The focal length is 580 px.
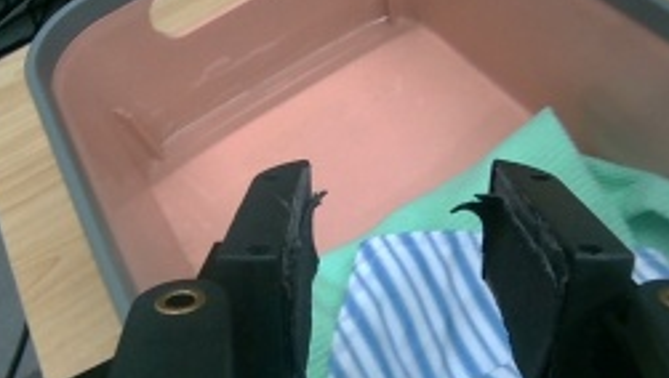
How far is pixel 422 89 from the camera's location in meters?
0.304

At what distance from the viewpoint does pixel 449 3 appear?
296 mm

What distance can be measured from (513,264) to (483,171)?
149 mm

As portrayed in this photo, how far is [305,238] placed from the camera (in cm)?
9.9

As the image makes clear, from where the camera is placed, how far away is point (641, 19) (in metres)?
0.194

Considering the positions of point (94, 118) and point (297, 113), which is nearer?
point (94, 118)

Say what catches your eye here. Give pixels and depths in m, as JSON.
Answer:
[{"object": "bin floor", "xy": [382, 99], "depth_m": 0.305}, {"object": "striped cloth", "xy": [422, 339], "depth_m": 0.200}]

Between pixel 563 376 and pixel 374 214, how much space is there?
0.188 meters

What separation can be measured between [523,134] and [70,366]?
22.2cm

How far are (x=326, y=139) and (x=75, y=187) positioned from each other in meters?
0.134

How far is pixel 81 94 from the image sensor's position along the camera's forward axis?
0.861 feet

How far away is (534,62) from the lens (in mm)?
257

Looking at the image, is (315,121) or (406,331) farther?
(315,121)

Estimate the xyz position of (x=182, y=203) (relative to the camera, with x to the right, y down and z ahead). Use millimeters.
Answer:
(-76, 8, 294)

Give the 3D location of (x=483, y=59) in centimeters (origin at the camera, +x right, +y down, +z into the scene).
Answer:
(7.6, -6.5, 29.3)

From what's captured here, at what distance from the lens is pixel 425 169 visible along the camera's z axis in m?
0.275

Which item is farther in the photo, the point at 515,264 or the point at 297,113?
the point at 297,113

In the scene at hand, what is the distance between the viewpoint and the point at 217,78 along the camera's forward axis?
1.021ft
